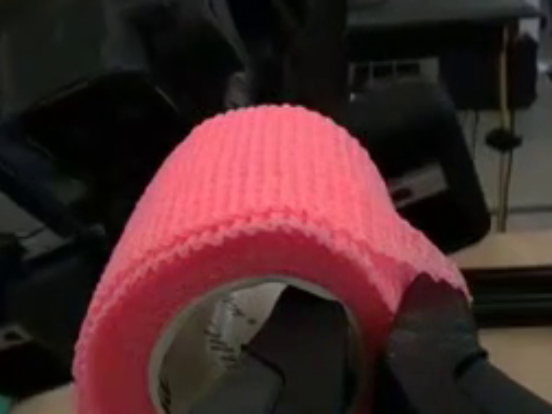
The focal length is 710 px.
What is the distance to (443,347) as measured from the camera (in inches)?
3.01

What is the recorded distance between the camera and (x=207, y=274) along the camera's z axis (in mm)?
93

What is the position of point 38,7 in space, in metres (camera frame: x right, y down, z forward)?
(-0.075, -0.063, 0.219)

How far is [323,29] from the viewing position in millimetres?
547

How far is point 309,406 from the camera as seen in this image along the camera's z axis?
63mm

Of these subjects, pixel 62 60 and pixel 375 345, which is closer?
pixel 375 345

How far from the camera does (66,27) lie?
8.21 inches

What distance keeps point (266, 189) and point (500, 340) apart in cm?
54.0

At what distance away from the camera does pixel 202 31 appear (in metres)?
0.203

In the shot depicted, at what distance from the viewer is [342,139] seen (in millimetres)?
123

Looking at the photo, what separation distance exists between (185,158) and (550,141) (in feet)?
11.581

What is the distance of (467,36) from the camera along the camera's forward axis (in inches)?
37.28

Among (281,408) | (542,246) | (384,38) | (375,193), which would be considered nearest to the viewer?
(281,408)

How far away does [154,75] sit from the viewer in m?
0.202

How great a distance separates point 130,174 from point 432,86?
9.8 centimetres

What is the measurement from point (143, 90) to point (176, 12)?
24mm

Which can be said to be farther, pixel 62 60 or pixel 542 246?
pixel 542 246

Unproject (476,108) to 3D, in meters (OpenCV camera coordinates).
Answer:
(1.009, -0.499, 3.557)

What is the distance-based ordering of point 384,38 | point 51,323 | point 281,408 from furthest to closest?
point 384,38 > point 51,323 > point 281,408

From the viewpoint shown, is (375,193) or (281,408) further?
(375,193)

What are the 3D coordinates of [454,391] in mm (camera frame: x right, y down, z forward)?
(17, 17, 67)

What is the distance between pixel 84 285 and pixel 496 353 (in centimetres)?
43.6
